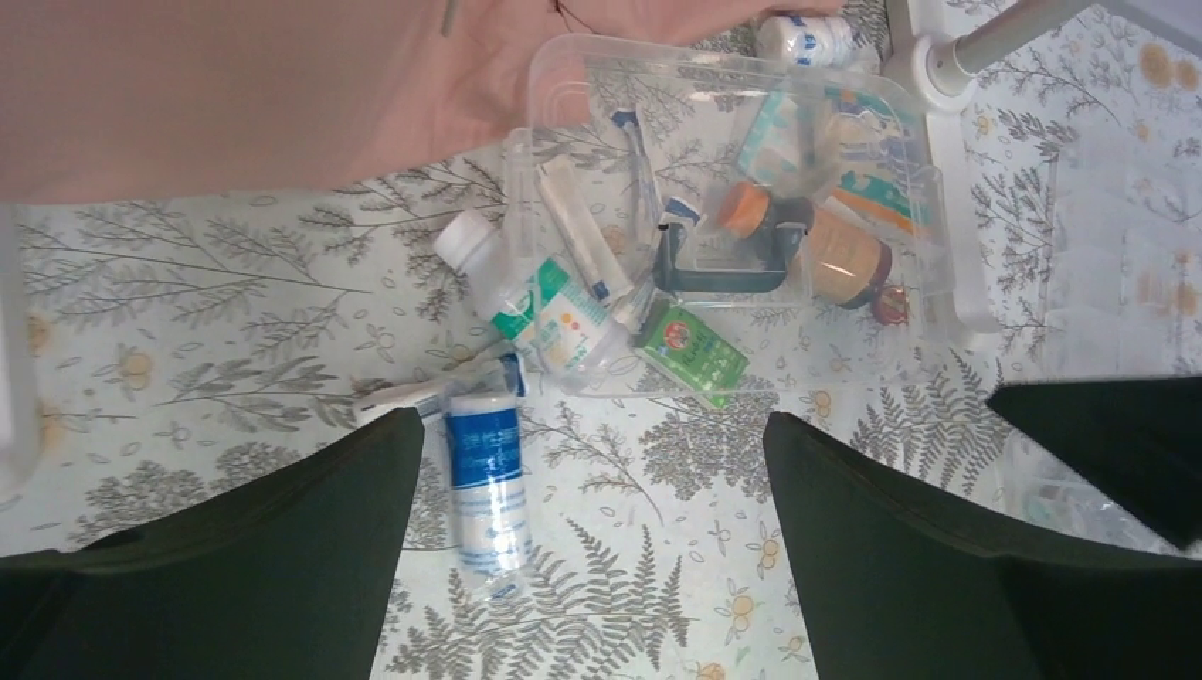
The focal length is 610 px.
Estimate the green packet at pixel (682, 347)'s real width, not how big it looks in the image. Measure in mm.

36

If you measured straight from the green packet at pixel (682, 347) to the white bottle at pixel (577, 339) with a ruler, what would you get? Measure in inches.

2.8

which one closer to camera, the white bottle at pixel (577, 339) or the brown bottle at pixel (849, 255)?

white bottle

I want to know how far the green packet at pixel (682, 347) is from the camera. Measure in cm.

33.1

